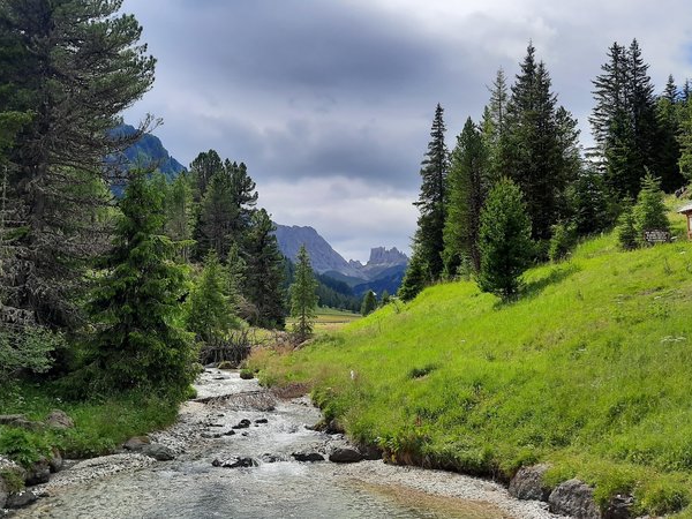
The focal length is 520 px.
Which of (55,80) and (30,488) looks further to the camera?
(55,80)

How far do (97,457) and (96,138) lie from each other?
652 inches

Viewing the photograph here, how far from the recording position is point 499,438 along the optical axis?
16.6 m

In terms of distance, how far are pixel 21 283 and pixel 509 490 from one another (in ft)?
72.9

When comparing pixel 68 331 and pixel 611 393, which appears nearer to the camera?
pixel 611 393

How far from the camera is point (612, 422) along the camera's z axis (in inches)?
588

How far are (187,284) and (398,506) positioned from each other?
15.4 m

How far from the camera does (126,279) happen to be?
74.3 ft

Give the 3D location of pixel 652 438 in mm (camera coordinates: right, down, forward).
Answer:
(7783, 4556, 13162)

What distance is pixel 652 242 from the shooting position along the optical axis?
34.1 metres

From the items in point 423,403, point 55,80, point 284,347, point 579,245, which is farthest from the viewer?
point 284,347

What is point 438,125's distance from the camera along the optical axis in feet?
227

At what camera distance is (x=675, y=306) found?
2116 cm

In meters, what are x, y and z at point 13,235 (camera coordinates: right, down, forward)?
(-14.65, -1.04, 23.09)

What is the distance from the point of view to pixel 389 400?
22077 mm

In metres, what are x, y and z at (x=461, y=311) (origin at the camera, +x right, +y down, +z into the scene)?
(8.46, 3.82, 37.86)

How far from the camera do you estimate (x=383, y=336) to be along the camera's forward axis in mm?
41286

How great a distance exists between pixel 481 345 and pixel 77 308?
19657 mm

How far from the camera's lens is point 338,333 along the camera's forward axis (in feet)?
169

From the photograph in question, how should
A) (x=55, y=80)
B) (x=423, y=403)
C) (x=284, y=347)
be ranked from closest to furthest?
(x=423, y=403) < (x=55, y=80) < (x=284, y=347)

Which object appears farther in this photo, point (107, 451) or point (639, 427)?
point (107, 451)

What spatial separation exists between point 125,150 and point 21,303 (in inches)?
371

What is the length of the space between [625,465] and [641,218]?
27.0 meters
